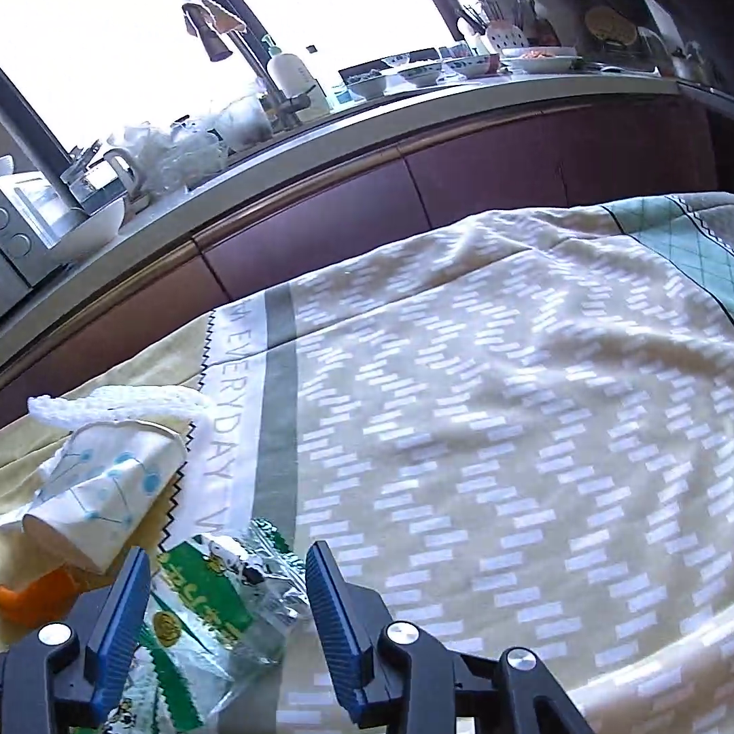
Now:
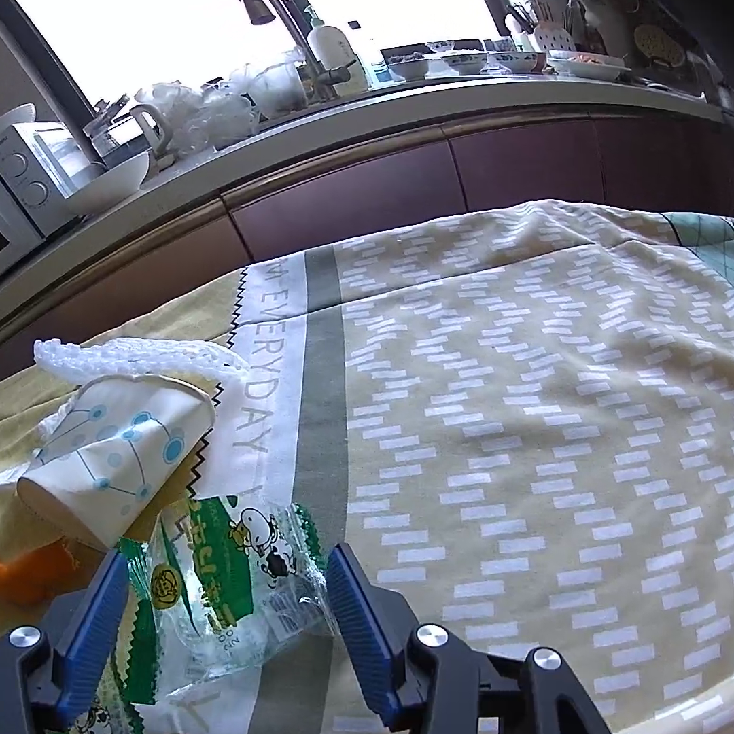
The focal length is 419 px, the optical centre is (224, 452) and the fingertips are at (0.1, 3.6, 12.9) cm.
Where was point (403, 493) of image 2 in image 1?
[343, 503]
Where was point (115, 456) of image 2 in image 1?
[103, 491]
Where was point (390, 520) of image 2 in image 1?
[331, 527]
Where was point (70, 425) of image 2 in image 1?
[64, 467]
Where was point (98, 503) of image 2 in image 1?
[90, 532]
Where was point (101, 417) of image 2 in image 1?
[90, 459]
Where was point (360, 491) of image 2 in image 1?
[307, 505]
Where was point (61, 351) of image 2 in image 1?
[51, 405]
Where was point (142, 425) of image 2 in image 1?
[123, 464]
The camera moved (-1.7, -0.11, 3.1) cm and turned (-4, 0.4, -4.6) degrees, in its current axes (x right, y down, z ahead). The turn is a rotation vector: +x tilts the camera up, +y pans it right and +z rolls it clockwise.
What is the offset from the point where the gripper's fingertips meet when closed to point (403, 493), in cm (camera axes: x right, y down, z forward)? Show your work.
Match in image 1: (343, 503)
Lens distortion: too large to triangulate
Estimated depth ≈ 14.0 cm
Right of the camera ≈ 6.4 cm
Down from the camera ≈ 1.4 cm
From the fingertips = (right, down, depth) - fingertips = (6.4, 1.4, 14.0) - (0.1, 3.6, 12.9) = (6.3, -2.2, 1.1) cm
If I closed now, would that point be between the fingertips? no
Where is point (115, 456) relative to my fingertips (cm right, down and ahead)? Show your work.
Match in image 1: (103, 491)
Lens distortion: too large to triangulate
Estimated depth ≈ 16.7 cm
Right of the camera = (x - centre x) × depth / focal length = (115 - 224) × 16.7 / 419 = -4.3 cm
Down from the camera = (y - centre y) × depth / focal length = (456 - 452) × 16.7 / 419 = 0.2 cm
From the fingertips = (right, down, depth) - fingertips = (-4.3, 0.2, 16.7) - (0.1, 3.6, 12.9) = (-4.4, -3.4, 3.8) cm
If I closed now, would that point be between the fingertips? no
